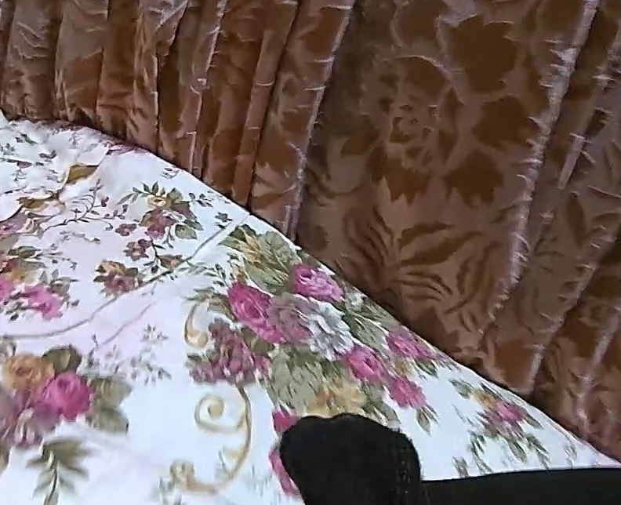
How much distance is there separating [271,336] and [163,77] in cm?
27.9

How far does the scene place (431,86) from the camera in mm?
386

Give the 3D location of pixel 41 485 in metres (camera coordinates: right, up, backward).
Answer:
(-0.124, -0.093, -0.173)

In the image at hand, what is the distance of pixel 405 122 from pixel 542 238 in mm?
162

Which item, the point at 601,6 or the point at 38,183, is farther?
the point at 38,183

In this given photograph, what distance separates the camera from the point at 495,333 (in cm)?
45.7

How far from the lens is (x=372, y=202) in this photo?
0.453m

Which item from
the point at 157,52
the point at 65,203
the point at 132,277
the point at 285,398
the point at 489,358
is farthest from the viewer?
the point at 489,358

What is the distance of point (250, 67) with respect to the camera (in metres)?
0.420

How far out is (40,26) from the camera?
1.427ft

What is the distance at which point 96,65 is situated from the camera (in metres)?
0.439

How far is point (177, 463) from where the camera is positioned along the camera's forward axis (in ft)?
0.708

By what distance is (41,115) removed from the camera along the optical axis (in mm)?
487

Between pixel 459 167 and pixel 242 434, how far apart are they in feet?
0.920

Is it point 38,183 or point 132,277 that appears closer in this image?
point 132,277

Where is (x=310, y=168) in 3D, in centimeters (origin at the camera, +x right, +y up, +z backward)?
(-0.1, 8.3, -47.0)

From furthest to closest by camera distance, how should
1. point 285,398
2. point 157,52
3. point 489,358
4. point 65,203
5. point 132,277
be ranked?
point 489,358 > point 157,52 > point 65,203 > point 132,277 > point 285,398

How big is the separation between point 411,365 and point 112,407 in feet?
0.853

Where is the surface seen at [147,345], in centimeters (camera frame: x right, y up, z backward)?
(-10.0, -5.2, -28.1)

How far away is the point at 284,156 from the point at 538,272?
0.261 m

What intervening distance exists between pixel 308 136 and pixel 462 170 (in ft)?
0.467

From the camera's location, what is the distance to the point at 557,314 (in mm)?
422

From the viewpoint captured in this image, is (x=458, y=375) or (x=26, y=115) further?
(x=26, y=115)
